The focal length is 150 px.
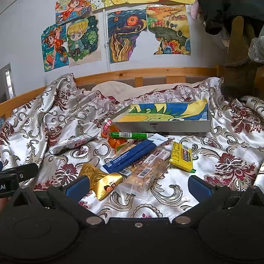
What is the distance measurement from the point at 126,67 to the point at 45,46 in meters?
0.704

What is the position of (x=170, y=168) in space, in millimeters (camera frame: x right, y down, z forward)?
(79, 76, 302)

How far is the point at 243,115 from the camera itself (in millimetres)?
411

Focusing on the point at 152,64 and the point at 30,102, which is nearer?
the point at 30,102

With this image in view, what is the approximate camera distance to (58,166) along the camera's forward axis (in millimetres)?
346

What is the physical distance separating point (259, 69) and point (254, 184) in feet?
1.668

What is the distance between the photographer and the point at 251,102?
0.372m

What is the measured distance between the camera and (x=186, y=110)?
1.954 feet

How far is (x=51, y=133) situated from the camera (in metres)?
0.543

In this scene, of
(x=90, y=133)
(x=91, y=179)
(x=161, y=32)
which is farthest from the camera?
(x=161, y=32)

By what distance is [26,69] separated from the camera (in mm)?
1015

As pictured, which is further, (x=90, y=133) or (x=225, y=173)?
(x=90, y=133)

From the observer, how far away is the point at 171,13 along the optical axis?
28.42 inches

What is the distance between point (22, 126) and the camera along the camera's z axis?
468 mm

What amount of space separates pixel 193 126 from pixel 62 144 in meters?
0.404

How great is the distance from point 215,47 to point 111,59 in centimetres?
68.5

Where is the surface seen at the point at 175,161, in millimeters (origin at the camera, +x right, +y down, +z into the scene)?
(88, 59, 293)
